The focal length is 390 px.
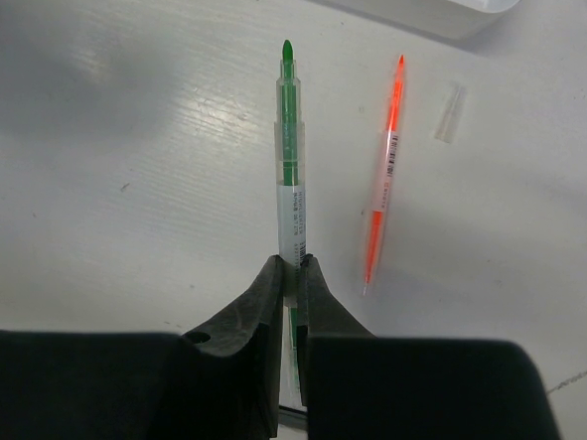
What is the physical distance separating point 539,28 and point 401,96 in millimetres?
94

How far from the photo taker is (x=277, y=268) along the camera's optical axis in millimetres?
127

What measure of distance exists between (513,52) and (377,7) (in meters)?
0.088

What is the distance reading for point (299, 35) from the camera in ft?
0.747

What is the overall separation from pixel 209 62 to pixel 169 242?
111mm

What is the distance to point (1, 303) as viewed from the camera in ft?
0.812

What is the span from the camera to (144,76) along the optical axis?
0.231 meters

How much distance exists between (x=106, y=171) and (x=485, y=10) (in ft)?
0.744

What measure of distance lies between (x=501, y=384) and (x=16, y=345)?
41mm

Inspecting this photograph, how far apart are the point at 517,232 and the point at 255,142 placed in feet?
0.573

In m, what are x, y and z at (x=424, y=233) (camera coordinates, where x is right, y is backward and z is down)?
(0.082, -0.242, 0.009)

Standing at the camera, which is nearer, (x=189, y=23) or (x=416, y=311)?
(x=189, y=23)

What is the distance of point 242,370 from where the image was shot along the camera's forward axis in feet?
0.171

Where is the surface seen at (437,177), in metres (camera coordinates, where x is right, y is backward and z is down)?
(0.089, -0.237, -0.026)

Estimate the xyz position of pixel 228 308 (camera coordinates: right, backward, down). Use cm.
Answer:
(-1.6, -9.5, 2.1)

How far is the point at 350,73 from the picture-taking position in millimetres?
230

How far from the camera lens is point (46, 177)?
0.238 meters

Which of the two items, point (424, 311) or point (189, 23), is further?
point (424, 311)

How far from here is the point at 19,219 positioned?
0.241 metres

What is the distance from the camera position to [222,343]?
0.071 meters
